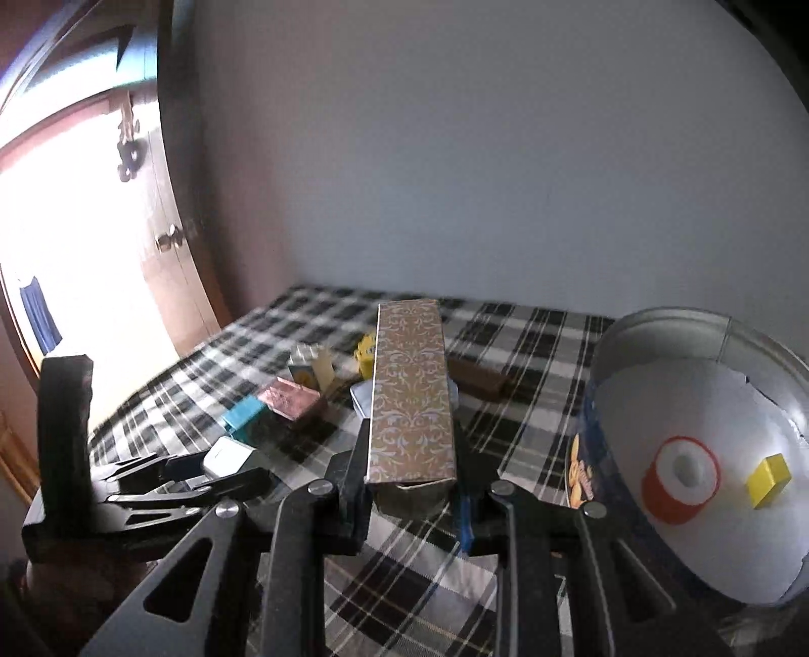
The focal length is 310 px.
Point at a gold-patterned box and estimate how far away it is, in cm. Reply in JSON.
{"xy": [411, 450], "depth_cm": 8.3}
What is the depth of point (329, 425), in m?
0.263
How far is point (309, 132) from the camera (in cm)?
41.8
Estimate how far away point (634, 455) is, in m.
0.165
